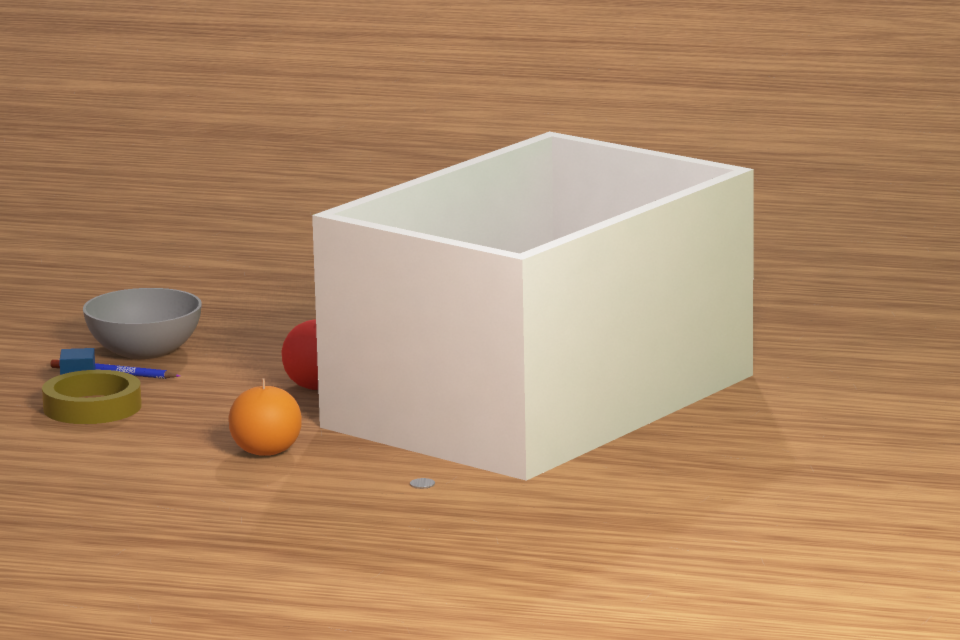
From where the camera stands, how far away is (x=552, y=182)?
386.0 cm

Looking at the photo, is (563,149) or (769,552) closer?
(769,552)

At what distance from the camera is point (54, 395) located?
145.09 inches

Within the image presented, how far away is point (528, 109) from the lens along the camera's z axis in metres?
4.819

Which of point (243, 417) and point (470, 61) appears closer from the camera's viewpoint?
point (243, 417)

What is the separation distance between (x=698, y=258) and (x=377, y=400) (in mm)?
354

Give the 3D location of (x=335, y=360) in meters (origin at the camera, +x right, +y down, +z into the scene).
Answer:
(-0.142, 0.040, 3.612)

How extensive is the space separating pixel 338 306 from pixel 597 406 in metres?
0.272

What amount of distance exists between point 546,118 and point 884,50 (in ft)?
1.900

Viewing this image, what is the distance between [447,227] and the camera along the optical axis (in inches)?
146.91

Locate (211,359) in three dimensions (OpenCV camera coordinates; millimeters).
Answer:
(-282, 42, 3860)

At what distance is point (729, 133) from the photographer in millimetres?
4684

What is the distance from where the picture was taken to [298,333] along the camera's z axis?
3733mm

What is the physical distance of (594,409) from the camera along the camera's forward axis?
3.562m

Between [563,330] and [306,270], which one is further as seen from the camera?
[306,270]

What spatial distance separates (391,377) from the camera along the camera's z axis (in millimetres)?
3570

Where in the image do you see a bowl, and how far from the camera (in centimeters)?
[142,320], 393.1 centimeters

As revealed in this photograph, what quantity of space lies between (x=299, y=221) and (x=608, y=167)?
2.101ft
